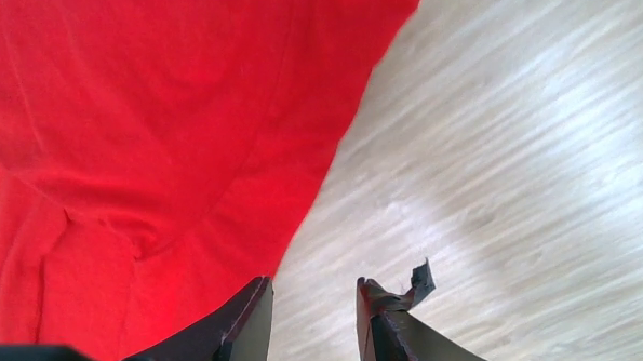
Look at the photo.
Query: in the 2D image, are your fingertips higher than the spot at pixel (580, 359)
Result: yes
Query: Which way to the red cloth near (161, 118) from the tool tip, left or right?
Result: left
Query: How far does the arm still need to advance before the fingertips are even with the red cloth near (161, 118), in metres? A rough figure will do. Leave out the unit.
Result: 0.13
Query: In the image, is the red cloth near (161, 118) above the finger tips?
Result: yes
